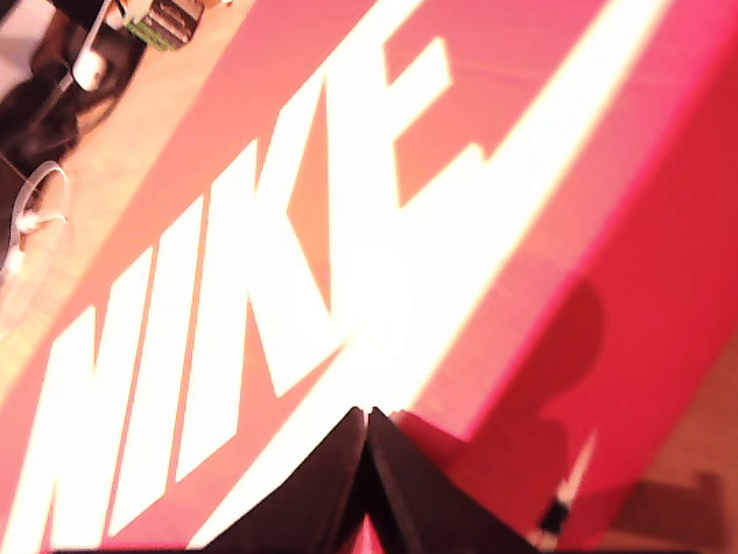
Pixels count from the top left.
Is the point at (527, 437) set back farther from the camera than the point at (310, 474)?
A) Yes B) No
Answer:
A) Yes
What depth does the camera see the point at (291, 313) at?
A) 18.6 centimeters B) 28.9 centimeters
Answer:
A) 18.6 centimeters
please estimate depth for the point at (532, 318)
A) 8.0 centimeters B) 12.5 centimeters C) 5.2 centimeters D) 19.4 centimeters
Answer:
B) 12.5 centimeters
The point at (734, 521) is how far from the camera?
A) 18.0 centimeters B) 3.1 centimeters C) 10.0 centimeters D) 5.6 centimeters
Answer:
A) 18.0 centimeters
